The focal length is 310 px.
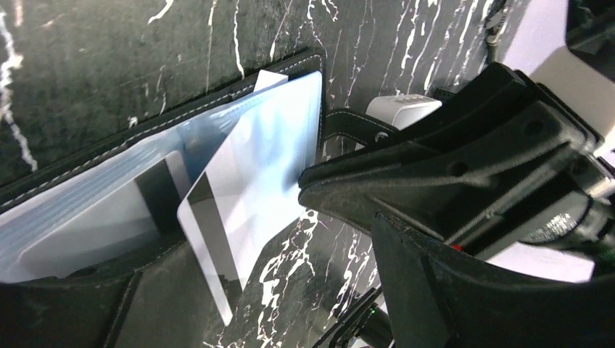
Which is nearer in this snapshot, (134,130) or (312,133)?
(134,130)

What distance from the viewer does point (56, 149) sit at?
9.1 cm

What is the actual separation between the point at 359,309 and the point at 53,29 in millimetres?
540

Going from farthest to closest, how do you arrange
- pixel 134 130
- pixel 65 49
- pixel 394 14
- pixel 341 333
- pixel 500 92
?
1. pixel 341 333
2. pixel 394 14
3. pixel 500 92
4. pixel 134 130
5. pixel 65 49

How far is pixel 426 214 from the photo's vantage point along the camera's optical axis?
16.6 centimetres

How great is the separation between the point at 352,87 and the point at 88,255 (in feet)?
0.538

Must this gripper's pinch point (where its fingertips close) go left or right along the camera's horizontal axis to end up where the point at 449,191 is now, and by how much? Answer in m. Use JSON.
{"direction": "right", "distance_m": 0.076}

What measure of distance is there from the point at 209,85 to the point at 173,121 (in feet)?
0.065

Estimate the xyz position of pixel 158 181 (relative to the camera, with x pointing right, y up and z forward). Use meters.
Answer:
(-0.052, -0.002, 0.114)

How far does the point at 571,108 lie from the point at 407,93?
0.147 meters

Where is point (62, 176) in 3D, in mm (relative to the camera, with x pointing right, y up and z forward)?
(-73, 0, 95)

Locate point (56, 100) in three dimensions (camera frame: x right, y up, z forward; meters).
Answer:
(-0.068, 0.021, 0.086)

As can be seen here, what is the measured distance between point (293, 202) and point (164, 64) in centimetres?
11.0

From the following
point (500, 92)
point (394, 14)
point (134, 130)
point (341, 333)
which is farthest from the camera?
point (341, 333)

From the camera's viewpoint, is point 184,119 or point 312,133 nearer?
point 184,119

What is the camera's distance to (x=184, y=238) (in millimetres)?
105

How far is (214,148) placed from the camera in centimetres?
12.8

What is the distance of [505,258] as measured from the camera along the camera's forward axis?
2.086 feet

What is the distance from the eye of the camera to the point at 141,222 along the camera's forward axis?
4.46 inches

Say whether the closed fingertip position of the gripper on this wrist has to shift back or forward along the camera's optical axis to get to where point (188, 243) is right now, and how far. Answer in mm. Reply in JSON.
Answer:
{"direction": "back", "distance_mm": 46}

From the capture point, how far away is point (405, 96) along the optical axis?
0.858 feet

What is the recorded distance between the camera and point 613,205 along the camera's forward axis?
0.539 ft

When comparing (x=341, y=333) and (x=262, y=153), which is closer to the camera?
(x=262, y=153)

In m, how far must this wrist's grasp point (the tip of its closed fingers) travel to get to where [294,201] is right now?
0.043

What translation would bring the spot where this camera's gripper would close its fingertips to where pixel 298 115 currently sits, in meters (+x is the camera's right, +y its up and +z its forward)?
(0.001, 0.049, 0.009)

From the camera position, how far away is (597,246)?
0.173 m

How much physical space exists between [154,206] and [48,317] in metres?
0.068
